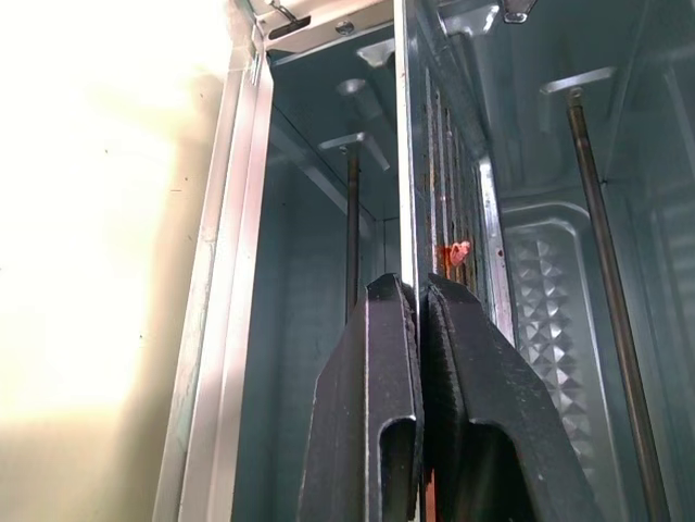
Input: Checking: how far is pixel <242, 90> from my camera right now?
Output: 160 millimeters
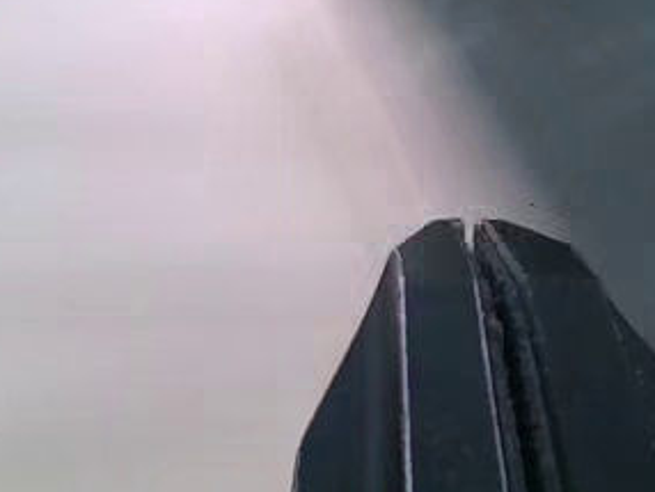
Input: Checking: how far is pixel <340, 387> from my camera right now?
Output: 71 millimeters
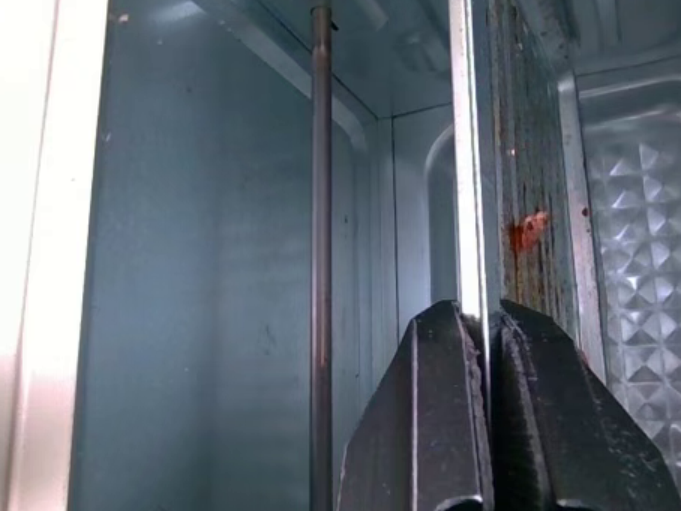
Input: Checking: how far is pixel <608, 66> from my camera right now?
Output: 239 millimeters
